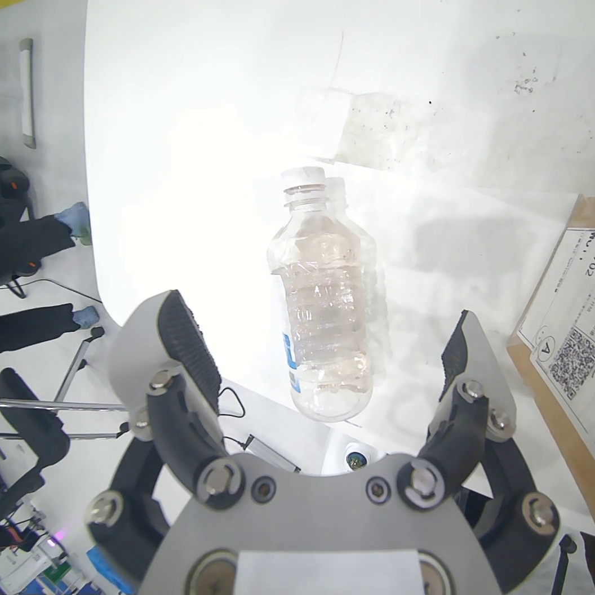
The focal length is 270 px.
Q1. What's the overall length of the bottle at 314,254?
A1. Approximately 0.177 m.

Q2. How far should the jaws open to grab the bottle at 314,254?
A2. Approximately 0.060 m.

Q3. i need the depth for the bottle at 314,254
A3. Approximately 0.170 m.

